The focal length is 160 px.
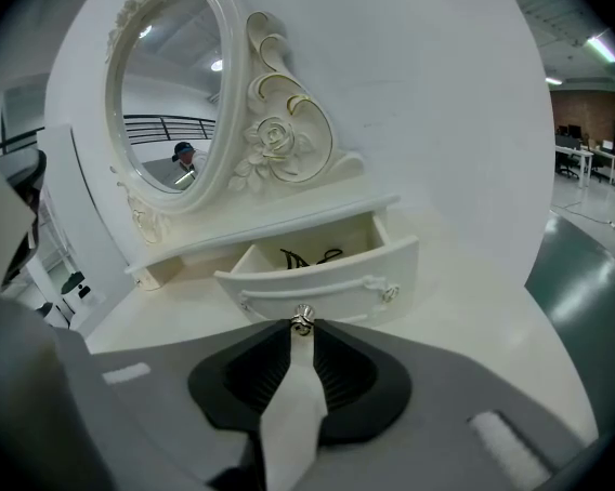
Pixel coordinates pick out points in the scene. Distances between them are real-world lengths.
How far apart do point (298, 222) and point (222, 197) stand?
0.240 m

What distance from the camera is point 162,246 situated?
1.400ft

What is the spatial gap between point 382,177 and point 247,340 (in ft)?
0.920

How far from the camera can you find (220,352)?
0.062 metres

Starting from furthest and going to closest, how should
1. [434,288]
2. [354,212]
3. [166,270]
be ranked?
1. [166,270]
2. [434,288]
3. [354,212]

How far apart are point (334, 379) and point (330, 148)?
272 mm

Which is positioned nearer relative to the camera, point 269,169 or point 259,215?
point 269,169

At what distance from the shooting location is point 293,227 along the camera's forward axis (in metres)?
0.158

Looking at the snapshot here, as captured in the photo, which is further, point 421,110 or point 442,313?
point 421,110

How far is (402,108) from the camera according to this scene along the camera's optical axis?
18.2 cm

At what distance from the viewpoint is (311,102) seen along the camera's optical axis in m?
0.191

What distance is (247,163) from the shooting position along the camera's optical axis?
263 mm

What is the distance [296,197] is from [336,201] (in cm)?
7.2

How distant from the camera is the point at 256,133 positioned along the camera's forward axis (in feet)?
0.748

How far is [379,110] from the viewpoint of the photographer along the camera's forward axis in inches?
7.48

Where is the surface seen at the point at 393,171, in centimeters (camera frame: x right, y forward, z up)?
(14.2, 23.6, 12.0)

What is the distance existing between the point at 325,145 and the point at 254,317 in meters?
0.249

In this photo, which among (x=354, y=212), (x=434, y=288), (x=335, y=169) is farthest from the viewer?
(x=335, y=169)

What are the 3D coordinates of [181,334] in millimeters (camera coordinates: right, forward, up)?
(-207, 211, -151)

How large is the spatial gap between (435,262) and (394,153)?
7.00 inches

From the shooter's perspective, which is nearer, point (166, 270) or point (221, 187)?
point (221, 187)

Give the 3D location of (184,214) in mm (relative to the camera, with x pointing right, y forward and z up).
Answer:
(-310, 348, 76)

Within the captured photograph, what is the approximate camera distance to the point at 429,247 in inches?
8.83
